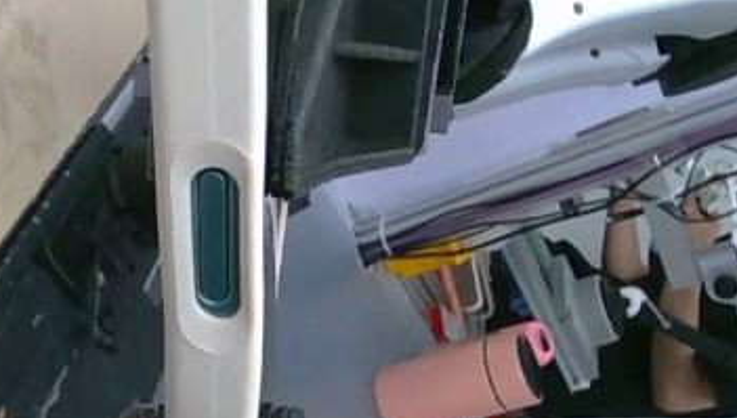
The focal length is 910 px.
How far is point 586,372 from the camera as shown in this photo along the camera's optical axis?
1.487m

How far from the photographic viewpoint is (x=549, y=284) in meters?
1.510

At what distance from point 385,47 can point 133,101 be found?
1.482 ft

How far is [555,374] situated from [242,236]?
1483 mm

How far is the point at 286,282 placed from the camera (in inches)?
28.29

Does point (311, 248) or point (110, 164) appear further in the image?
point (311, 248)

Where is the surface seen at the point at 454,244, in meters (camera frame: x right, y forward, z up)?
(0.081, 0.895, -0.037)

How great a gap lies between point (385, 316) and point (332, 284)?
104 mm

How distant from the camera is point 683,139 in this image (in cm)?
78.8

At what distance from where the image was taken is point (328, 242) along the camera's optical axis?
0.819 m

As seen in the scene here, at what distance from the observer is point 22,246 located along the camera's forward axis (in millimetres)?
464

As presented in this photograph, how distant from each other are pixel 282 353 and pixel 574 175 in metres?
0.314

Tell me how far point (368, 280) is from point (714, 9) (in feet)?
1.590

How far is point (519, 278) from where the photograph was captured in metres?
1.425

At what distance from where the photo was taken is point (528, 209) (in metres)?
0.851

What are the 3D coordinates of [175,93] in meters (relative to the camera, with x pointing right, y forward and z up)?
(-0.020, 0.092, 0.012)

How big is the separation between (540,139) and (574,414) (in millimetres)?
866

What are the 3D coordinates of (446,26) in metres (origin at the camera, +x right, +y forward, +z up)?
(0.017, 0.218, 0.042)

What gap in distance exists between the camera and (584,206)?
84.4 cm
